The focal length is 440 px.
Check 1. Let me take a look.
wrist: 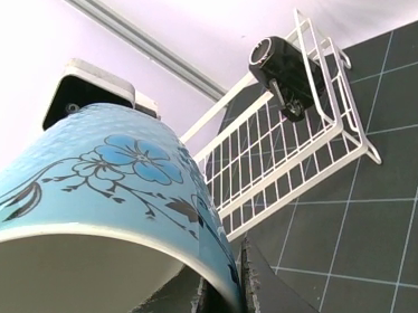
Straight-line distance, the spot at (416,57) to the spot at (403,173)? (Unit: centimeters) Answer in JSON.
{"answer_cm": 19.2}

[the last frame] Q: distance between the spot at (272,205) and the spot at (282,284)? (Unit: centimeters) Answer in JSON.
{"answer_cm": 55.4}

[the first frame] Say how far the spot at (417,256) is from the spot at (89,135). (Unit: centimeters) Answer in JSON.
{"answer_cm": 45.8}

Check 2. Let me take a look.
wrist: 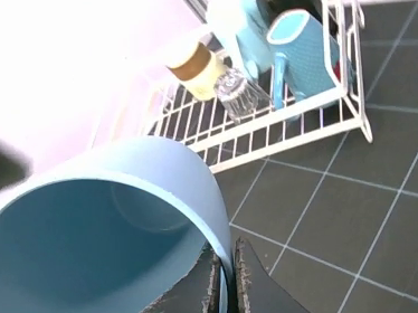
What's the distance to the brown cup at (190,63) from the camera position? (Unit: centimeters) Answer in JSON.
{"answer_cm": 68.4}

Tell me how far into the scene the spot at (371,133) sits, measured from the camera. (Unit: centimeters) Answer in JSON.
{"answer_cm": 54.2}

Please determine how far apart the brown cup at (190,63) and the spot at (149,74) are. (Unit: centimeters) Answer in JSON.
{"answer_cm": 26.1}

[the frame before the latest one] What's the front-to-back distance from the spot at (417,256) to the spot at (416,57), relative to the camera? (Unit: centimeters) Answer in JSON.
{"answer_cm": 15.5}

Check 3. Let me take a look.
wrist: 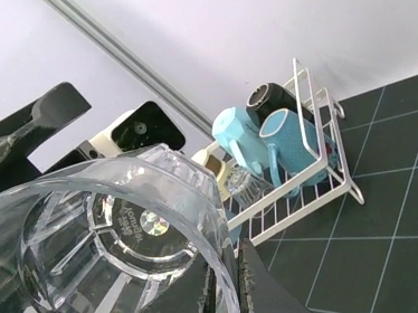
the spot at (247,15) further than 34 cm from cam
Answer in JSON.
{"answer": true}

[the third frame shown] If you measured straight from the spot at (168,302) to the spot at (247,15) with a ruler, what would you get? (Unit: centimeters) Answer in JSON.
{"answer_cm": 74.4}

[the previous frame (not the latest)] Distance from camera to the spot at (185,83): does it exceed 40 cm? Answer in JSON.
{"answer": true}

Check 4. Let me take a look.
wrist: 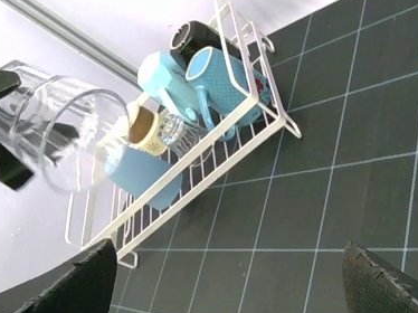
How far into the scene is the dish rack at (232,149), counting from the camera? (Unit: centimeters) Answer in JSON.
{"answer_cm": 67.1}

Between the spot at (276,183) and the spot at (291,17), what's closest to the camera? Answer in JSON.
{"answer": "spot at (276,183)"}

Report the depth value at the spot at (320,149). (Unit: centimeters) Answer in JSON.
{"answer_cm": 56.8}

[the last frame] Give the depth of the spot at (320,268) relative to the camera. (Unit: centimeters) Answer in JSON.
{"answer_cm": 47.8}

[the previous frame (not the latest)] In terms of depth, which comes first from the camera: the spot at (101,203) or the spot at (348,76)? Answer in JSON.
{"answer": "spot at (101,203)"}

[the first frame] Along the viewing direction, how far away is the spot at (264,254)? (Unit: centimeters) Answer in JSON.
{"answer_cm": 69.4}

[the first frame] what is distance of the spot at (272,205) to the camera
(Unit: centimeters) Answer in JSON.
{"answer_cm": 65.0}

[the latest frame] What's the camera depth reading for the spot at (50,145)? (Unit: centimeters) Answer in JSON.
{"answer_cm": 35.7}

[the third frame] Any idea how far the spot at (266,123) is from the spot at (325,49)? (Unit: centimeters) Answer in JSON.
{"answer_cm": 21.4}

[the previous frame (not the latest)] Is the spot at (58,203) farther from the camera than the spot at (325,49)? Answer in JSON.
{"answer": false}

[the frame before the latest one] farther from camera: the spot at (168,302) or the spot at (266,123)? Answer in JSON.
{"answer": "spot at (266,123)"}

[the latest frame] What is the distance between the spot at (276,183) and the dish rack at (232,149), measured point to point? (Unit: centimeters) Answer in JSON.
{"answer_cm": 10.1}

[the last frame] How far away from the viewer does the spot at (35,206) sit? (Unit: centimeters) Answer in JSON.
{"answer_cm": 88.1}

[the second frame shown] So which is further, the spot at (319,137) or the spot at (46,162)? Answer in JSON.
{"answer": "spot at (46,162)"}

